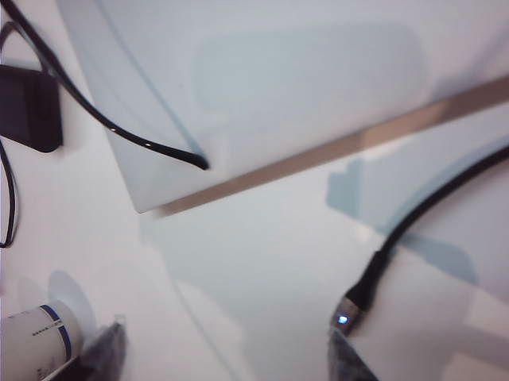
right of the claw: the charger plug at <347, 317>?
Yes.
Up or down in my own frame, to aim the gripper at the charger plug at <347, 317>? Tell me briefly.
You'd move down.
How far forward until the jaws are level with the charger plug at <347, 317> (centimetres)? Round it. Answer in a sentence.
Counting only the direction the gripper points, the charger plug at <347, 317> is ahead of the jaw tips by 4 centimetres.
